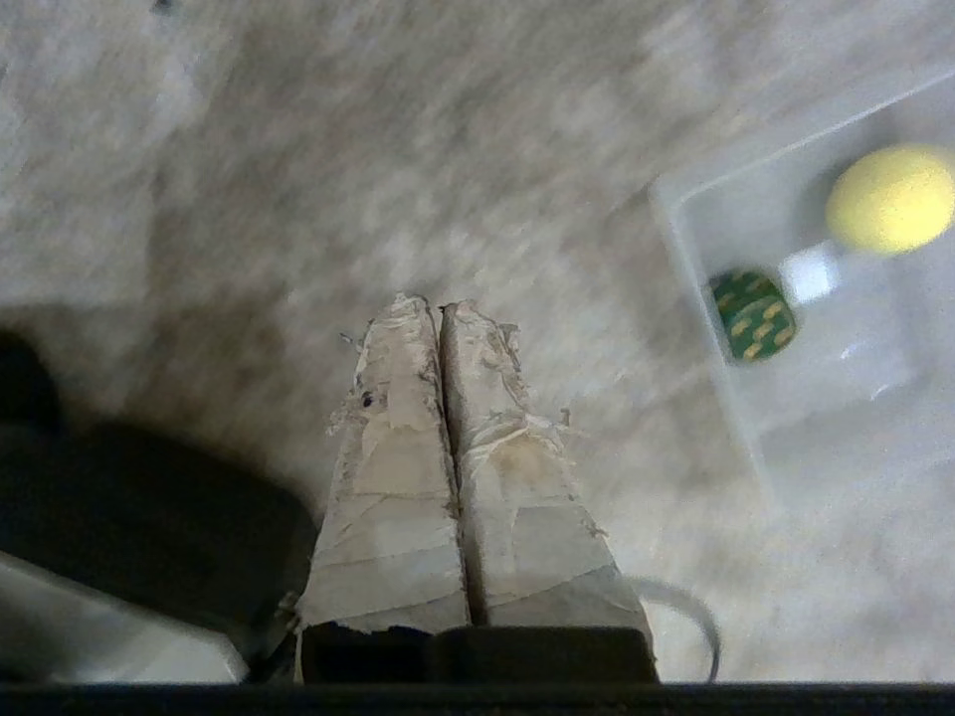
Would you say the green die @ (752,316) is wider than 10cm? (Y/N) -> N
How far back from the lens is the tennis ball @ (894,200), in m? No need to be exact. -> 0.39m
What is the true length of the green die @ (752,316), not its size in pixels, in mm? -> 64mm
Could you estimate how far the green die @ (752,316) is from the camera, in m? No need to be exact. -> 0.43m
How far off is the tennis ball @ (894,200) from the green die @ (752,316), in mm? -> 101mm
